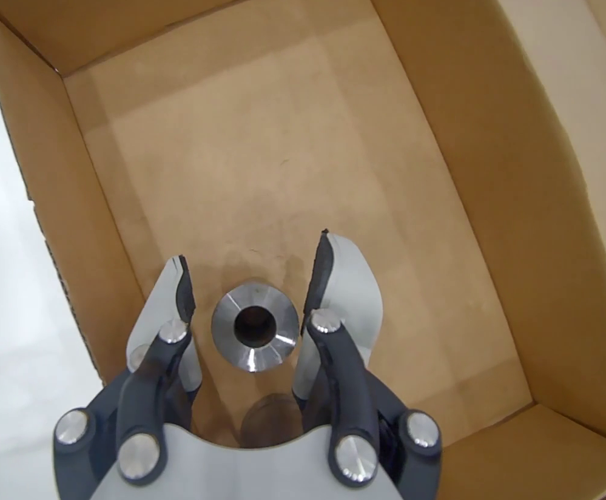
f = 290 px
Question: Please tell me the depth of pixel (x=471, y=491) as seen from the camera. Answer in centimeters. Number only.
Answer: 14.9

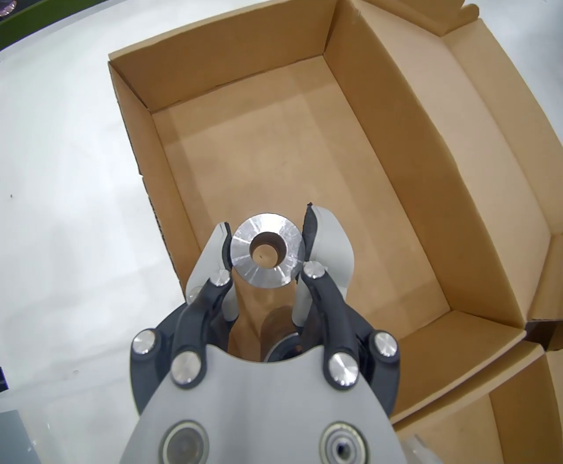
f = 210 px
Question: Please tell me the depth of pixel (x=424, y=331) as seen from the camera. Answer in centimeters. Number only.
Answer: 18.3

